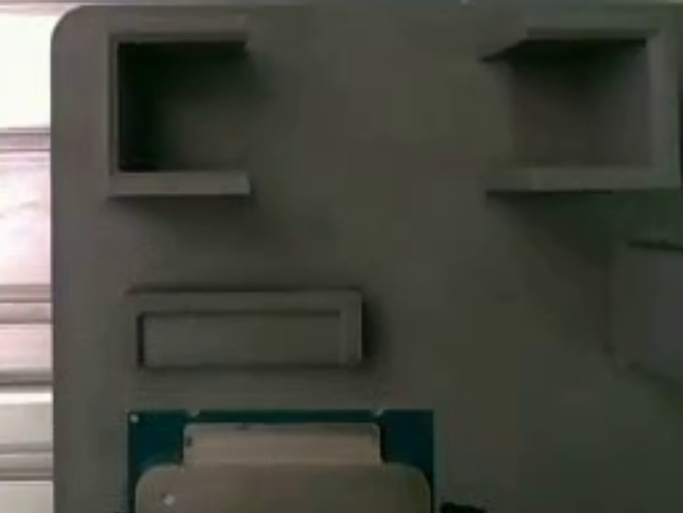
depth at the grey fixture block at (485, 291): 10.8in
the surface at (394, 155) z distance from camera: 10.6in
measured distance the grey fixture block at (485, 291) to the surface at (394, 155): 1.6in
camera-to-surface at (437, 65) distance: 10.6in
